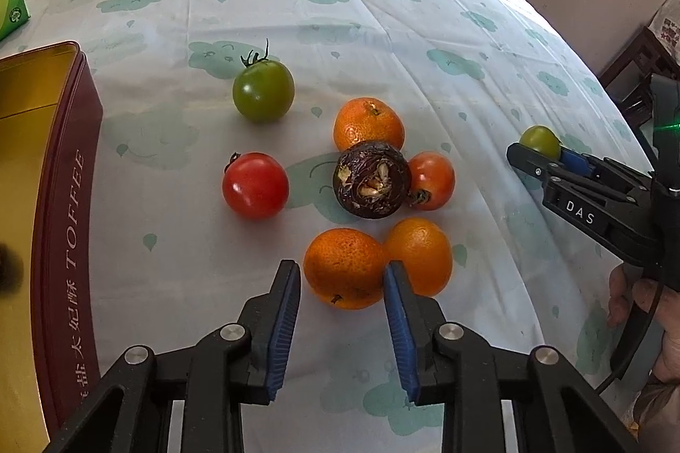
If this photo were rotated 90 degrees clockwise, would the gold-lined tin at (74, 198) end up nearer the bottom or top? Top
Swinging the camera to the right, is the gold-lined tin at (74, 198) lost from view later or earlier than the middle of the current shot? Earlier
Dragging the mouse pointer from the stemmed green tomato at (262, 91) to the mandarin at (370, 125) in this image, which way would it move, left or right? Right
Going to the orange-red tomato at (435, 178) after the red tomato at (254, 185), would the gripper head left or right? Right
